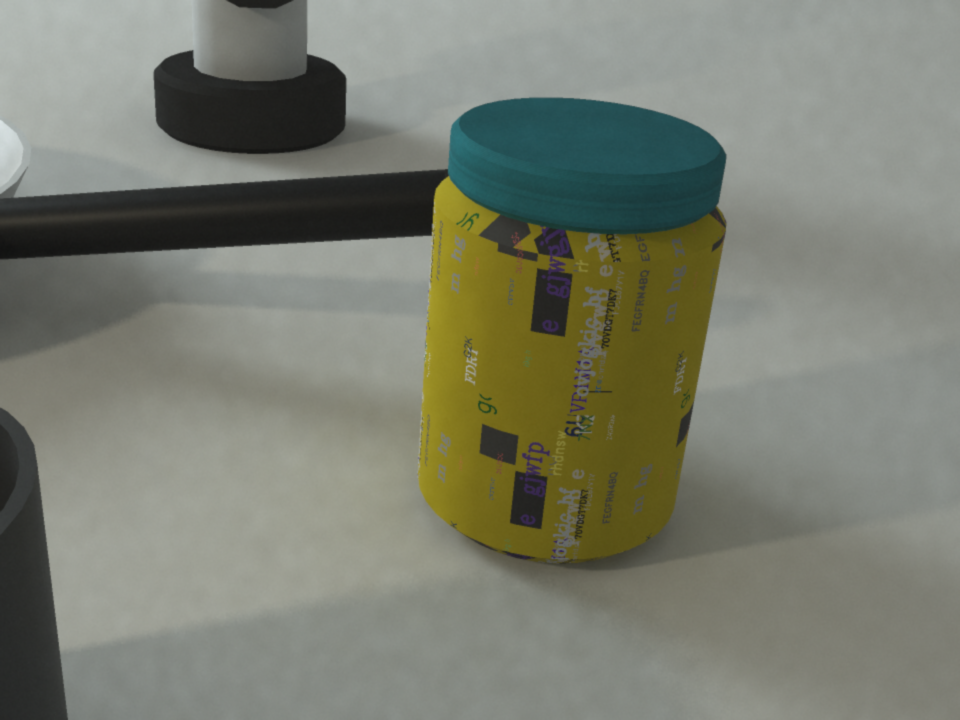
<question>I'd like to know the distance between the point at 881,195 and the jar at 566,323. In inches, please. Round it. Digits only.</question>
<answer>17</answer>
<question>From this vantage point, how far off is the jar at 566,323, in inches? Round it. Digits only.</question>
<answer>11</answer>
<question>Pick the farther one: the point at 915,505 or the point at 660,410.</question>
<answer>point at 915,505</answer>
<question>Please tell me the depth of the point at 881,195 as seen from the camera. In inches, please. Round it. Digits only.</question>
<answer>25</answer>
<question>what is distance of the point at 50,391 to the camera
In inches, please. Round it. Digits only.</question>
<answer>15</answer>
